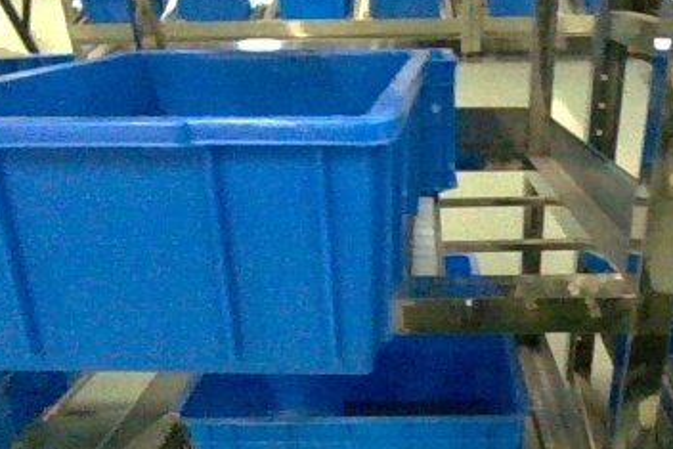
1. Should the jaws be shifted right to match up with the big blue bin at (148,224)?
No.
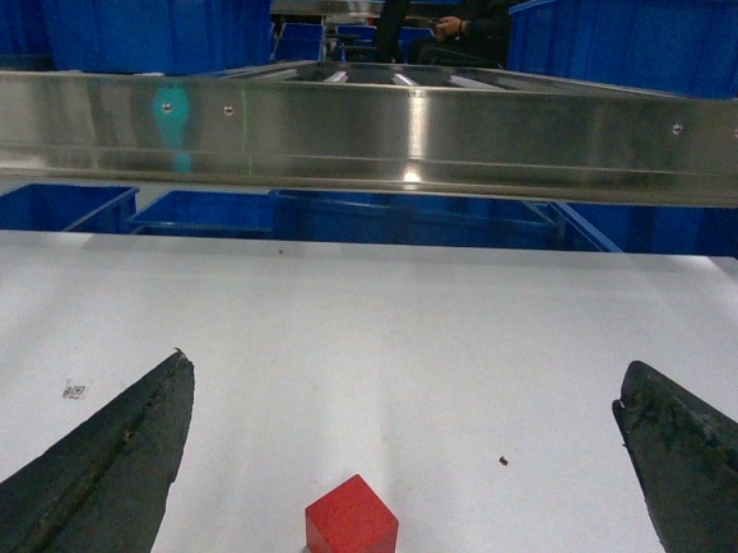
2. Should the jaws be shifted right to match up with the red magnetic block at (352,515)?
No.
